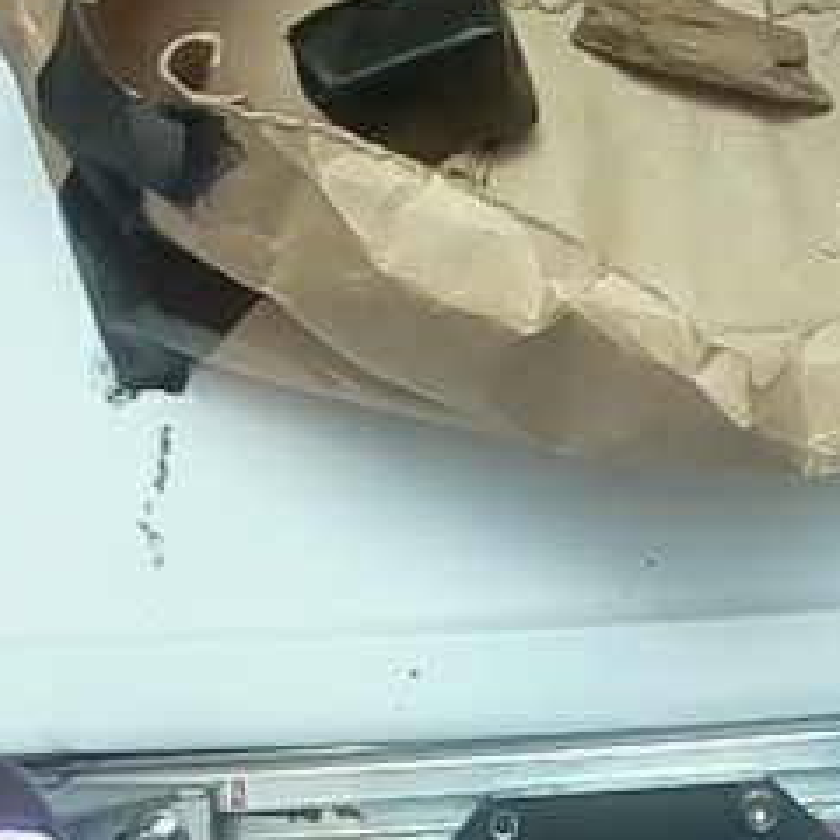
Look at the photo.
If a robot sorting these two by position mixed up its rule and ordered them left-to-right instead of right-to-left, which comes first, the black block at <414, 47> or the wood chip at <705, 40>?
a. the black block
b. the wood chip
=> a. the black block
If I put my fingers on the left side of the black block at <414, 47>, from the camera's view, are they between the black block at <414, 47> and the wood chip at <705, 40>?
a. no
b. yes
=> a. no
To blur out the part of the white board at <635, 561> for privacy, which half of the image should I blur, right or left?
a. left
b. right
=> b. right
